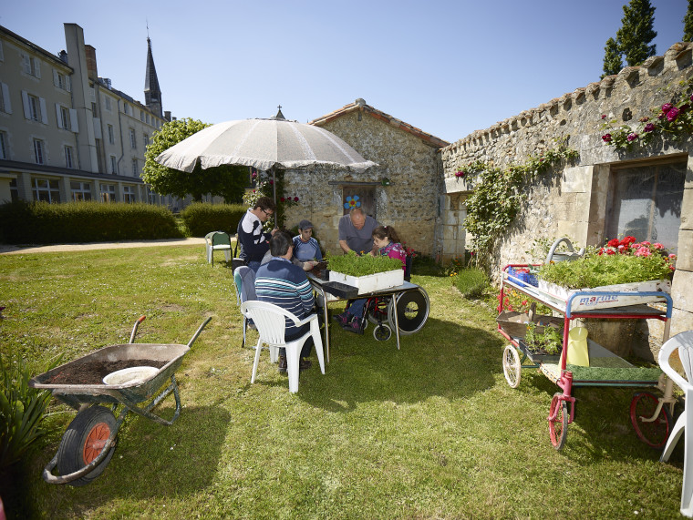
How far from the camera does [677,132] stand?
12.4 feet

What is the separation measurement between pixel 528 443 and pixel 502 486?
1.99 feet

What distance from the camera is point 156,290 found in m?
7.55

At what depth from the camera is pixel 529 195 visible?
6.29m

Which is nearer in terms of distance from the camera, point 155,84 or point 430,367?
point 430,367

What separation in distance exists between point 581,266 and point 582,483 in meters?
1.68

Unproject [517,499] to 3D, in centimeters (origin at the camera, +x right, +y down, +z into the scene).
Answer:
(118, 166, 246)

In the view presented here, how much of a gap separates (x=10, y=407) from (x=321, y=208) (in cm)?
813

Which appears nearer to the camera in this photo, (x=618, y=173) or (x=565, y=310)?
(x=565, y=310)

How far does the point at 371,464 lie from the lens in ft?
9.11

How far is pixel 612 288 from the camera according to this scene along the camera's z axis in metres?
2.90

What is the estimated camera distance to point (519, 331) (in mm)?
3947

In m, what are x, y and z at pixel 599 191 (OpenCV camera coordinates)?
(3.51, -0.95, 4.93)

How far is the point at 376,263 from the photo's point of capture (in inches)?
168

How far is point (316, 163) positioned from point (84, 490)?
12.1ft

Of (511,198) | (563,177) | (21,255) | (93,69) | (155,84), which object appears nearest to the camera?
(563,177)

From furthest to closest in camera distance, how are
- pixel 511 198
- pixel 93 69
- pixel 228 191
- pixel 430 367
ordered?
1. pixel 93 69
2. pixel 228 191
3. pixel 511 198
4. pixel 430 367

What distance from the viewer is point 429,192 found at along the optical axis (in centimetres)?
1062

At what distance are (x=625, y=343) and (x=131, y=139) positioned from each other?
124ft

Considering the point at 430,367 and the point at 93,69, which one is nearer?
the point at 430,367

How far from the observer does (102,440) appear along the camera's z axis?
269 cm

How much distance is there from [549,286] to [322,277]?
262 cm

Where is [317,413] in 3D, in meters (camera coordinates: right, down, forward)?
(-0.28, 1.49, 3.43)
